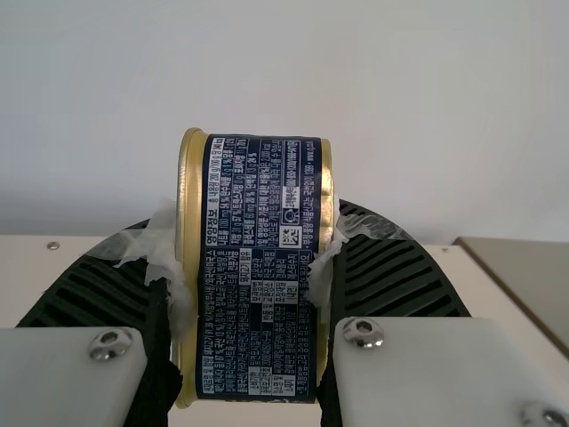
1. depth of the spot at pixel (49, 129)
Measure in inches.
Looks like 17.0 inches.
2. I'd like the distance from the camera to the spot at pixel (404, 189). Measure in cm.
It's 69.7 centimetres away.
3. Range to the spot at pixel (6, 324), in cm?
About 38.3 centimetres from the camera.
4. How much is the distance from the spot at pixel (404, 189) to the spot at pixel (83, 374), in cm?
Estimated: 69.8 centimetres.
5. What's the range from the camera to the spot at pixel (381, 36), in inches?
Maybe 19.9 inches.
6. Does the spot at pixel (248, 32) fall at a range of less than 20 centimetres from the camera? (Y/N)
N
